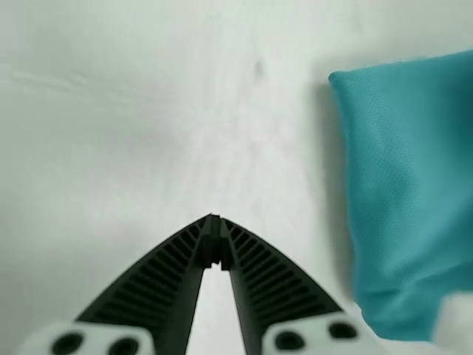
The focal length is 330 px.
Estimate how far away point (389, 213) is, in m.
0.171
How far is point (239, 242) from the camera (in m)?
0.117
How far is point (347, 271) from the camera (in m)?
0.182
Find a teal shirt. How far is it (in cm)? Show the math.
Position in the image: (414, 184)
Opposite edges: (400, 63), (432, 336)
Span in pixels = √((432 - 400)² + (336 - 63)²) = 275 px
Physical span ≈ 14.6 cm
Distance from the camera = focal length × physical span / span in pixels = 330 × 14.6 / 275 = 17.5 cm
